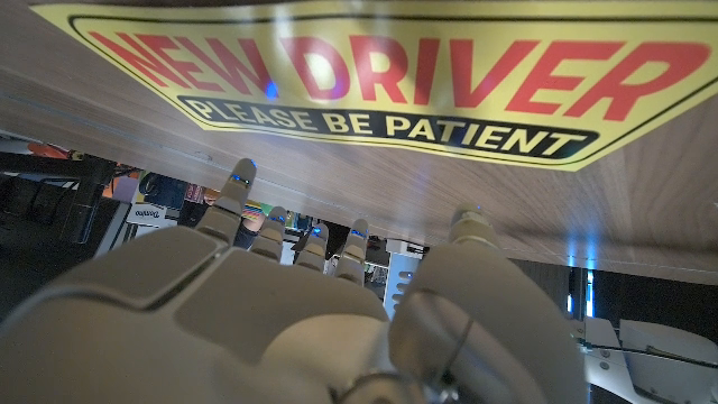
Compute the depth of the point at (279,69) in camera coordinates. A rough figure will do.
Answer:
About 0.12 meters.
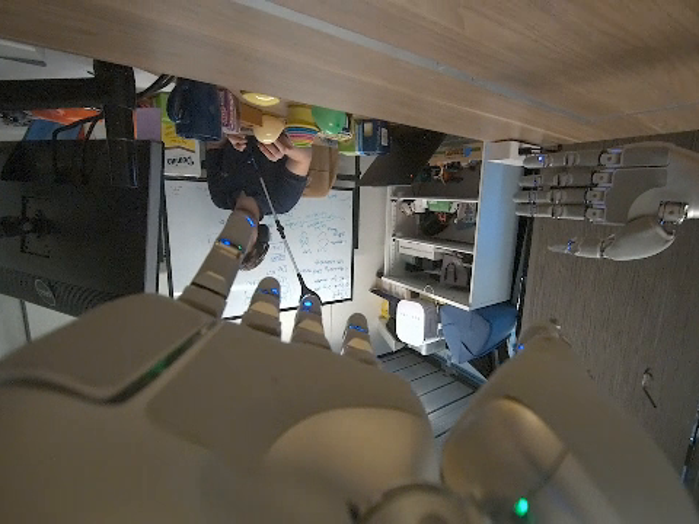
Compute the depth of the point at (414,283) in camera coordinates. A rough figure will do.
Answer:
About 2.28 meters.
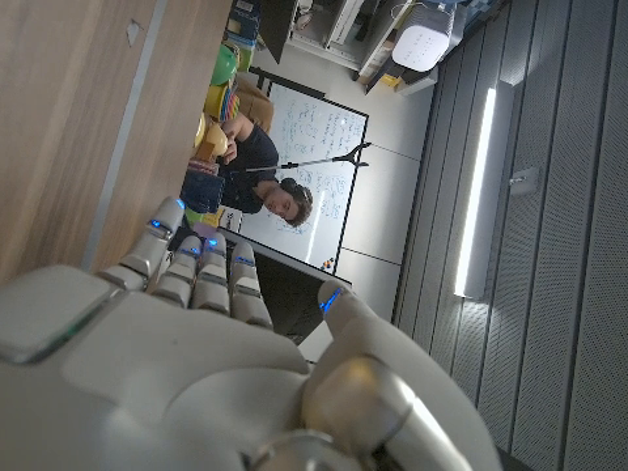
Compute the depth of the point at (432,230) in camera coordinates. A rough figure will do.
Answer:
About 2.31 meters.
